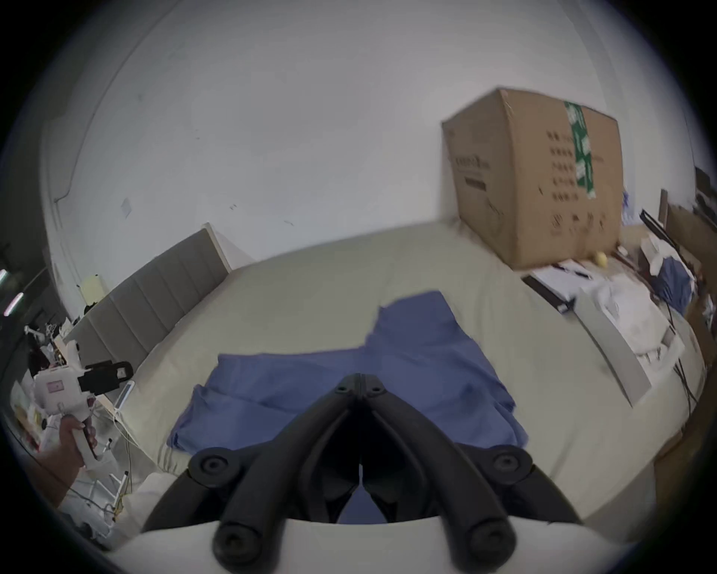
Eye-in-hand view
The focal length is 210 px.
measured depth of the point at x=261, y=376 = 417 millimetres.
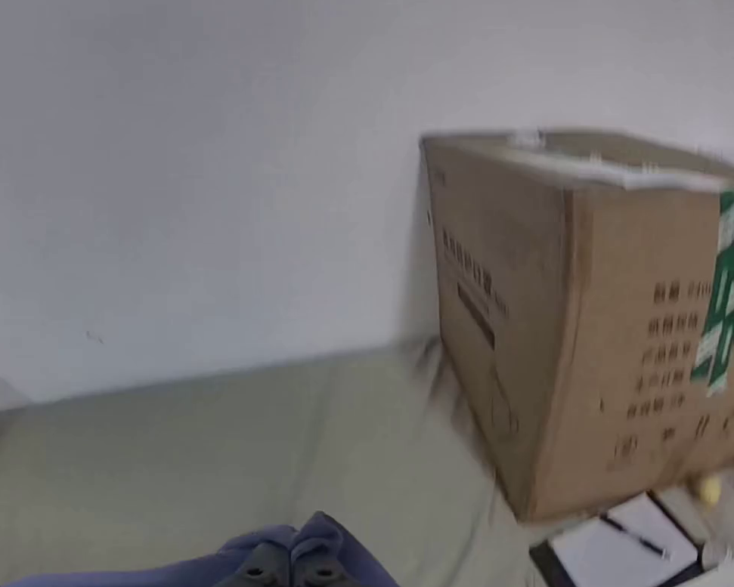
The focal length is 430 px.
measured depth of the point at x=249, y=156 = 915 millimetres.
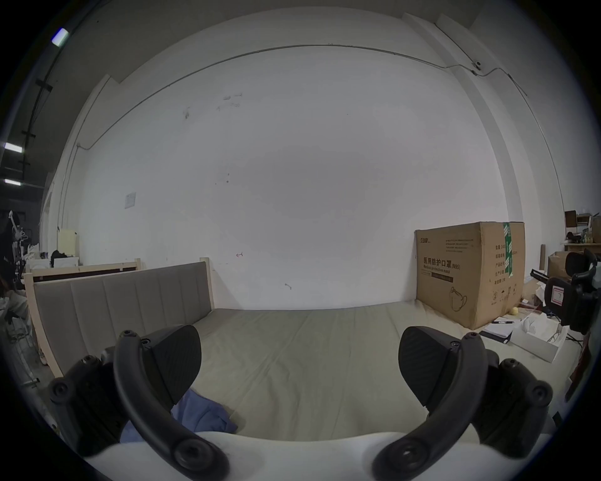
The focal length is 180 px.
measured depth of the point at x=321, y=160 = 1170 millimetres.
